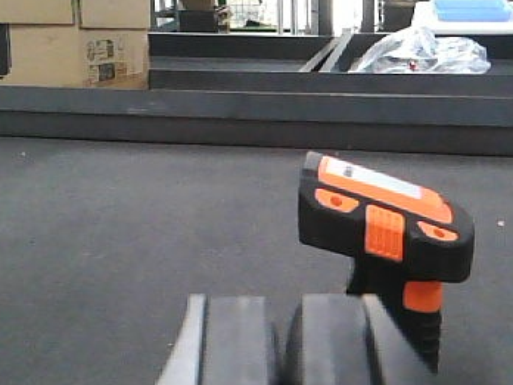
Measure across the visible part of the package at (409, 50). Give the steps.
Real span ≈ 27.0 cm
Endpoints: (369, 50), (484, 50)
Span in pixels = 484 - 369 = 115 px
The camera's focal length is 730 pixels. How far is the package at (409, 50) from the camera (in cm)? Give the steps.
Depth = focal length · real span / span in pixels = 730 · 27.0 / 115 = 171.4 cm
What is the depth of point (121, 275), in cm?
68.0
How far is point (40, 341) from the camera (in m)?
0.58
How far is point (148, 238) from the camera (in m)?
0.75
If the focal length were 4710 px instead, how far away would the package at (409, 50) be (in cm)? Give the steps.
Depth = focal length · real span / span in pixels = 4710 · 27.0 / 115 = 1105.8 cm
